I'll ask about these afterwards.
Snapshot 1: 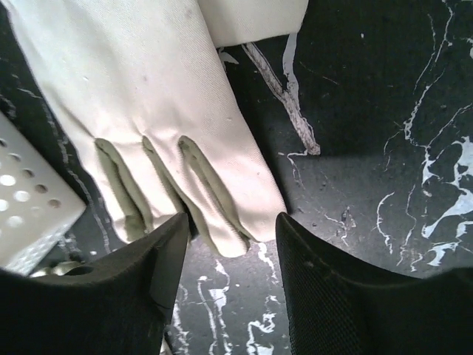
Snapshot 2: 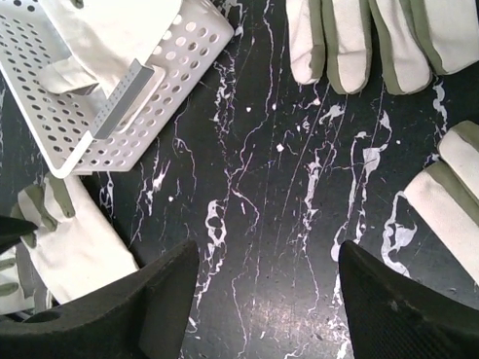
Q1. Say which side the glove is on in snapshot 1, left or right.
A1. left

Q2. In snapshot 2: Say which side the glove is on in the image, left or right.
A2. right

